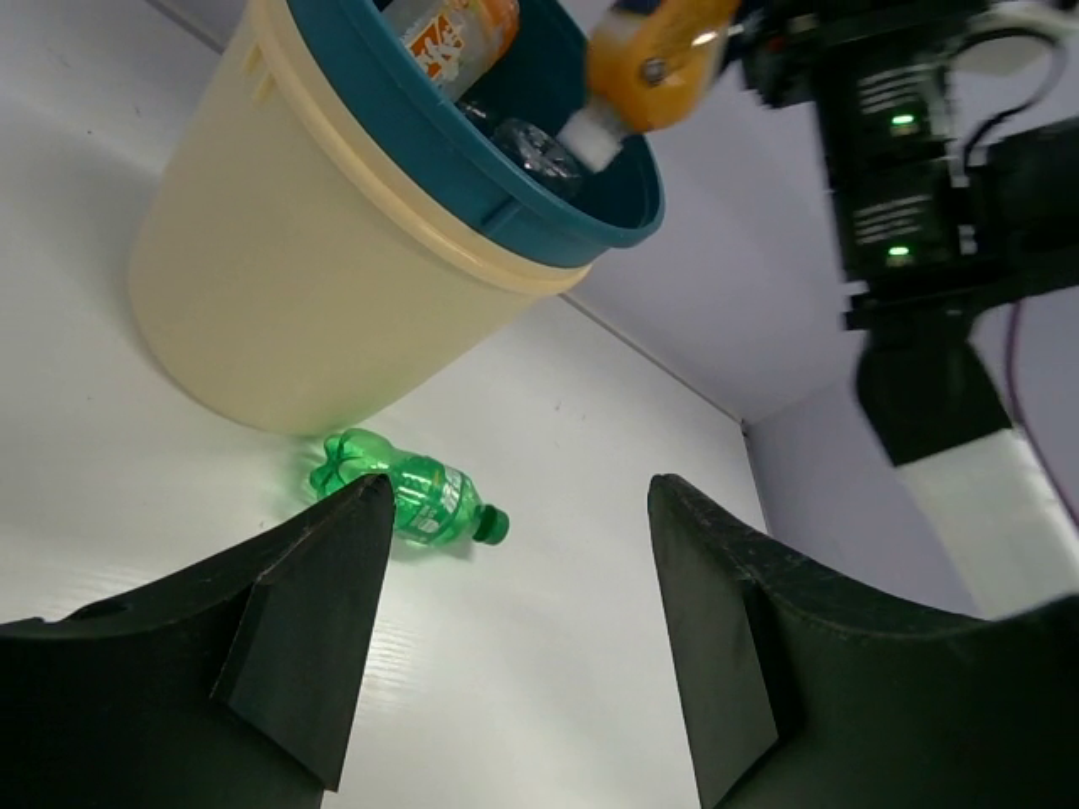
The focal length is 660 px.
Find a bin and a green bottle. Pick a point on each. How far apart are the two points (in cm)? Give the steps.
Bin: at (309, 282), depth ≈ 32.7 cm
Green bottle: at (440, 506), depth ≈ 46.9 cm
Offset in the image plane ≈ 13.8 cm
Depth offset = 46.9 − 32.7 = 14.2 cm
Total distance = √(offset in the image plane² + depth offset²) = √(13.8² + 14.2²) = 19.8 cm
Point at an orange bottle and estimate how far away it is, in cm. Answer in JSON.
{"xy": [653, 49], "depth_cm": 32.1}
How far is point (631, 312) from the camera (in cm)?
93.7
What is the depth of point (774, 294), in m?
0.919
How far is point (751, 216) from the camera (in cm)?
81.3
